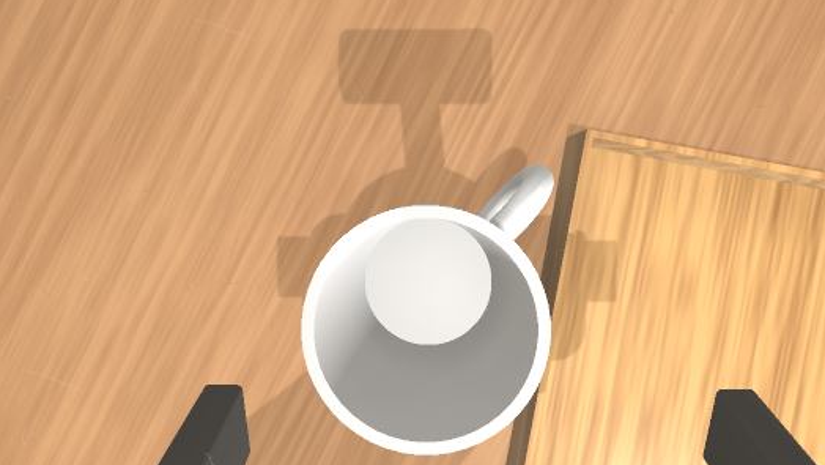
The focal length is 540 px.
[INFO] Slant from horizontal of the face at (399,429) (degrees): 89
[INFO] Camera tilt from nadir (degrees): 5
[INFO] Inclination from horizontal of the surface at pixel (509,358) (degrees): 89
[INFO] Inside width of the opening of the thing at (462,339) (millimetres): 66
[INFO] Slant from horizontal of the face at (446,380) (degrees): 87
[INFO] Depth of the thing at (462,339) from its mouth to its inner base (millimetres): 85
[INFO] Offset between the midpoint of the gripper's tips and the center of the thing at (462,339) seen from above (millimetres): 13
